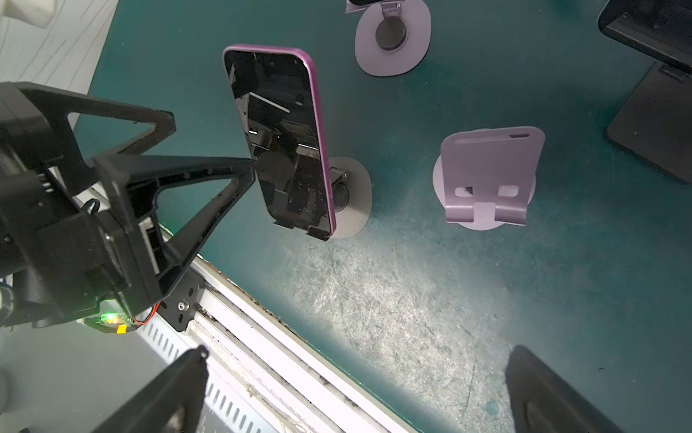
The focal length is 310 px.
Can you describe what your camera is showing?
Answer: A worn green table seen from above holds several device stands, one with a pink-edged phone on it, while a black robotic gripper reaches in from the left.
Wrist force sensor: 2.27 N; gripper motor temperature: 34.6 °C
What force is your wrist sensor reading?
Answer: 2.27 N
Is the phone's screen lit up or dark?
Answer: The phone's screen is dark.
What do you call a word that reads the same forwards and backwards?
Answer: A palindrome
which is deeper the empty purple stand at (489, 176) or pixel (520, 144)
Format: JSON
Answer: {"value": "empty purple stand at (489, 176)"}
